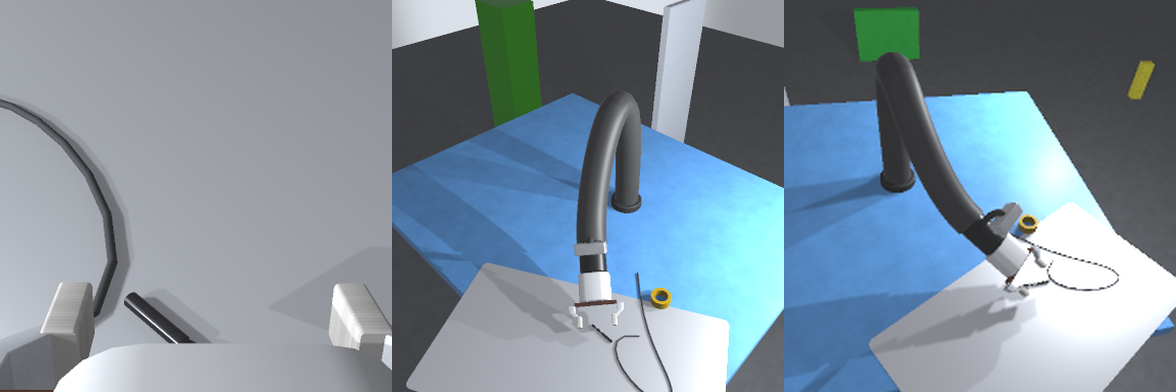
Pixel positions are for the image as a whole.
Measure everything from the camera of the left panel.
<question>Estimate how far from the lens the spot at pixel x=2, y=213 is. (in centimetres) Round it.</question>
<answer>23 centimetres</answer>
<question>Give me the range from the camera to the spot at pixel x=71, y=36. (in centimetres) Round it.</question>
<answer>31 centimetres</answer>
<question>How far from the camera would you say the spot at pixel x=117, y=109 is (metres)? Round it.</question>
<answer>0.26 metres</answer>
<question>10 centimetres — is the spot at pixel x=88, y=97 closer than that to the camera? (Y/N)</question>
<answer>N</answer>
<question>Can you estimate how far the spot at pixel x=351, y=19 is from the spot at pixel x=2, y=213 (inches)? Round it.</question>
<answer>8 inches</answer>
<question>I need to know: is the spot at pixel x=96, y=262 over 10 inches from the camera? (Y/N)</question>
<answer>N</answer>
